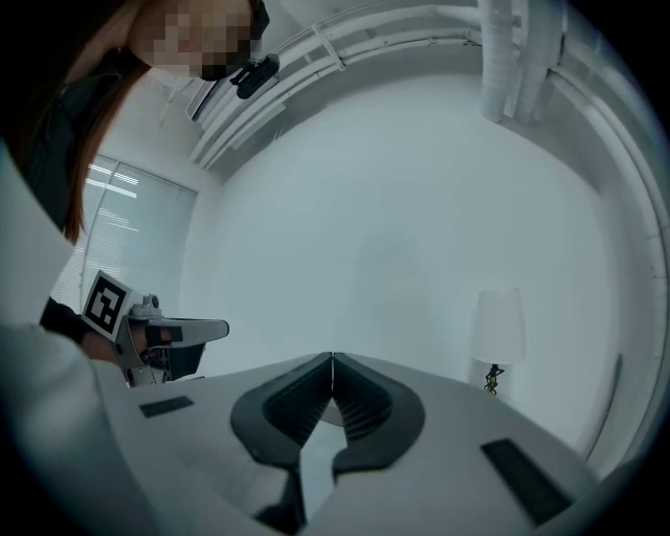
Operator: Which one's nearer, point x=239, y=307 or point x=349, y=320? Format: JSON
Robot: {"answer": "point x=349, y=320"}
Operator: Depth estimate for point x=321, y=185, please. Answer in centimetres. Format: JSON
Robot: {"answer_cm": 83.0}
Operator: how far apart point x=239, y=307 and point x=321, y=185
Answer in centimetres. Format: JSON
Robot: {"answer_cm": 100.5}
